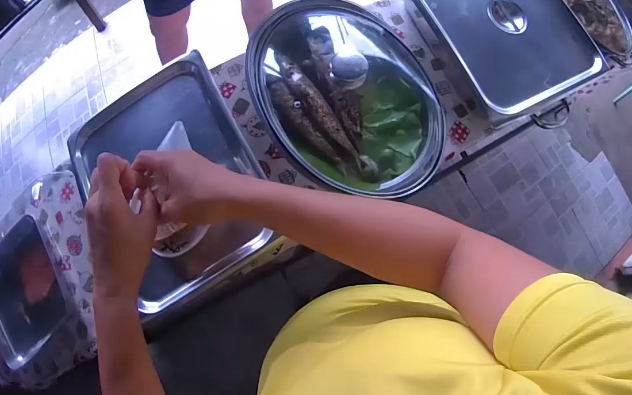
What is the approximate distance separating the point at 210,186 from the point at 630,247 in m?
1.923

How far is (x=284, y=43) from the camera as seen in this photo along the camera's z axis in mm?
526

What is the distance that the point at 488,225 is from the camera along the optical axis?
1.353 m

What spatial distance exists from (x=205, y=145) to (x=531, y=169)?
146.5cm

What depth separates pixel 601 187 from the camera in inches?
54.43

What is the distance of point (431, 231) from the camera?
0.924ft

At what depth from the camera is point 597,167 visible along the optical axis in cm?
140.9

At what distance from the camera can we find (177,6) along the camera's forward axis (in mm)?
863

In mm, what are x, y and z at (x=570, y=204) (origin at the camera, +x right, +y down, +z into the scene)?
(1191, 48, 1366)

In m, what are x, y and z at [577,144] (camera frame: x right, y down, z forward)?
(1.319, -0.261, 1.432)

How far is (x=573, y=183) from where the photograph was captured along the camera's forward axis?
4.555 ft

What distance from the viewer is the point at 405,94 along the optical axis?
1.721ft

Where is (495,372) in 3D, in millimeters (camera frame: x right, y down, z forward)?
(93, 99, 160)

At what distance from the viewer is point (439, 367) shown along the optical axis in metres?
0.178

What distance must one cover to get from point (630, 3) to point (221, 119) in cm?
101.6
